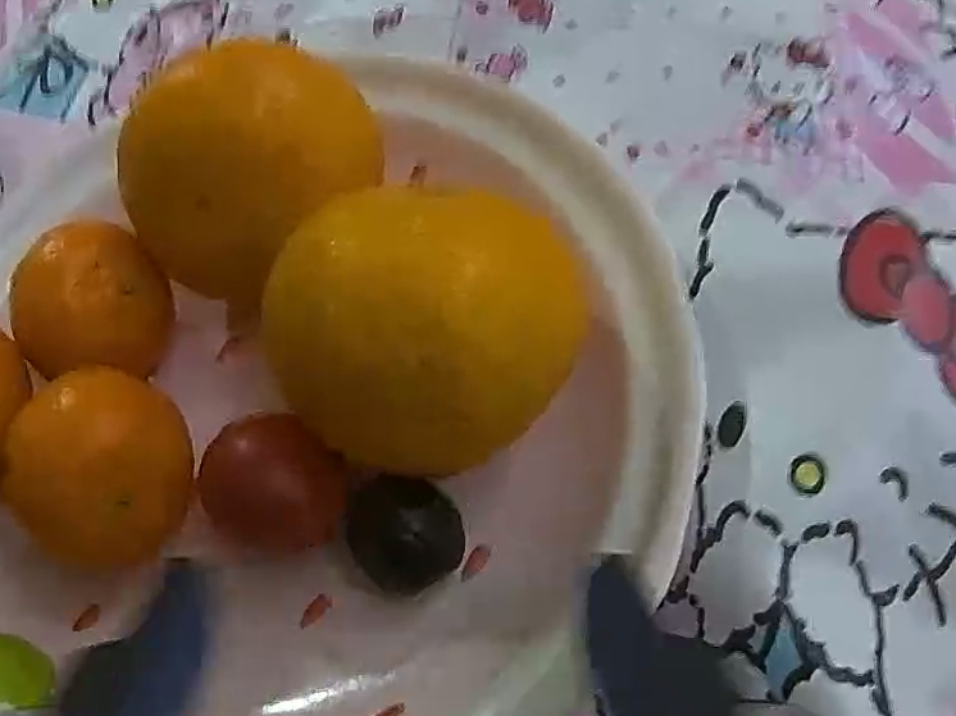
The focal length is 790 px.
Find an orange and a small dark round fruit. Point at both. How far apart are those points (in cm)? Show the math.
Orange: pixel (423, 315), depth ≈ 13.2 cm
Small dark round fruit: pixel (401, 529), depth ≈ 15.2 cm
Difference in the image plane ≈ 4.0 cm
Depth difference = 15.2 - 13.2 = 2.0 cm
Distance = sqrt(difference in the image plane^2 + depth difference^2) = sqrt(4.0^2 + 2.0^2) = 4.5 cm
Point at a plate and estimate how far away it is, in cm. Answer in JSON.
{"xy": [351, 715], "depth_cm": 14.5}
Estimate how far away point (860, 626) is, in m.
0.122
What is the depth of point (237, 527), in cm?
15.7
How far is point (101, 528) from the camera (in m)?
0.154
